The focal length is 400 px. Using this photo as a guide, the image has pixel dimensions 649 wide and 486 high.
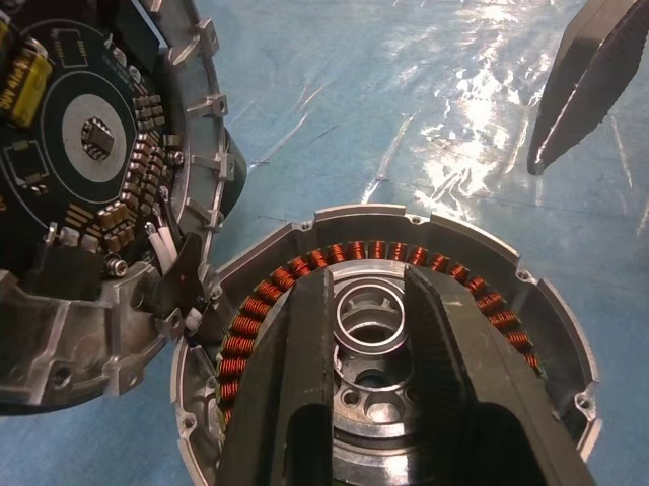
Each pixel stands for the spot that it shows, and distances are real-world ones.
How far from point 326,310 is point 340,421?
0.96 inches

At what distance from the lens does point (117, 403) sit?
119 millimetres

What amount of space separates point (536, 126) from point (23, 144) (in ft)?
0.354

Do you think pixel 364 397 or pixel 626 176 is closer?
pixel 364 397

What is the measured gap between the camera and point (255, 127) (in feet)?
0.722

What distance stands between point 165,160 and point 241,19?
0.291 metres

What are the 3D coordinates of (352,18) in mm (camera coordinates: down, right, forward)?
(-189, 23, 326)

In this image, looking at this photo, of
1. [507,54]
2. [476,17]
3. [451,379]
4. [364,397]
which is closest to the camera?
[451,379]

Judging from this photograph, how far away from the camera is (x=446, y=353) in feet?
0.223

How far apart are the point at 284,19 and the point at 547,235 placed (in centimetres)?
28.6

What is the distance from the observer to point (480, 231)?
118 mm

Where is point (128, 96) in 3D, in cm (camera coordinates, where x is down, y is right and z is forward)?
(-3.4, -4.5, 8.9)

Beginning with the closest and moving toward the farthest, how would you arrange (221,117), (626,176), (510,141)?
(221,117) → (626,176) → (510,141)

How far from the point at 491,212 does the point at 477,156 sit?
3.9cm

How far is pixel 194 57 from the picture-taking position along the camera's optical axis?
0.105 m

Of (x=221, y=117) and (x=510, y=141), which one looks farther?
(x=510, y=141)

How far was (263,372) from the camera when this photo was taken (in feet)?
0.228

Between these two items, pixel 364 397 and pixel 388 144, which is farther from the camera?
pixel 388 144

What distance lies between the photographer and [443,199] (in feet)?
0.563

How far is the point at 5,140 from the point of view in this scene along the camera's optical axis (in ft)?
0.204

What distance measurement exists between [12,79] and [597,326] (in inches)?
6.34

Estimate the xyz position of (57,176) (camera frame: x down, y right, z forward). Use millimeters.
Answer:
(-13, -49, 71)

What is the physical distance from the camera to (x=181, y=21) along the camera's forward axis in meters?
0.099
